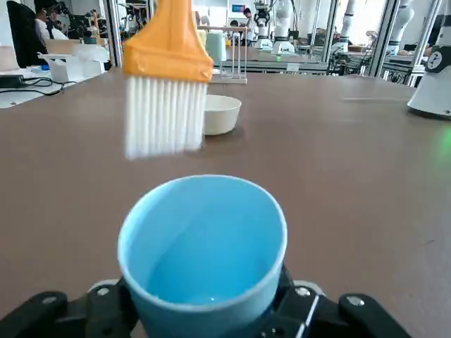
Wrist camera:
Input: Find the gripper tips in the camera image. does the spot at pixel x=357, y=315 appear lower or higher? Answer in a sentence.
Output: The spot at pixel x=357, y=315 is lower in the camera image.
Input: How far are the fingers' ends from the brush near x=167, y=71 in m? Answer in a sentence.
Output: From the end effector fingertips to the brush near x=167, y=71 it is 0.119 m.
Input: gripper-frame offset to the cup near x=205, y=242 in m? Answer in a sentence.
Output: Your fingertips get to the cup near x=205, y=242 if you move the hand 0.004 m left, 0.011 m up and 0.000 m back.
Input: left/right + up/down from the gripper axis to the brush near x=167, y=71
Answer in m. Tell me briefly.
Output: Move the gripper 0.029 m left and 0.111 m up.
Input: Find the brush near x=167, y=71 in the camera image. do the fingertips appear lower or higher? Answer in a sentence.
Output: In the camera image, the fingertips appear lower than the brush near x=167, y=71.
